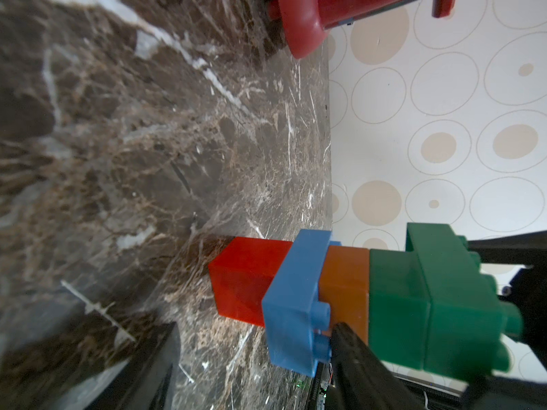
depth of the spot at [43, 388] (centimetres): 5.5
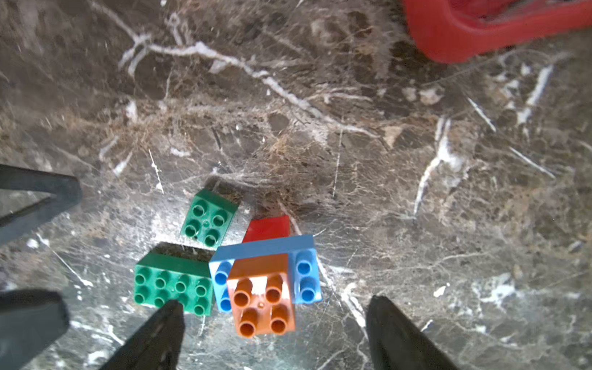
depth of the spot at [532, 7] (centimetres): 12.4
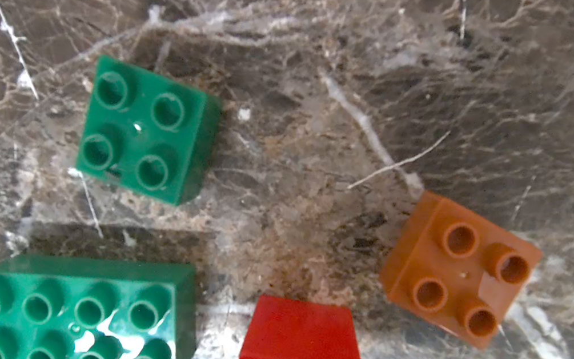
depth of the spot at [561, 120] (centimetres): 12.1
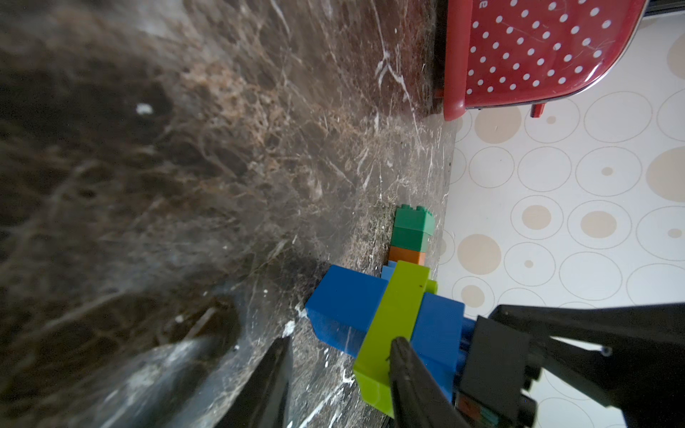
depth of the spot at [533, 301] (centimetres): 61.0
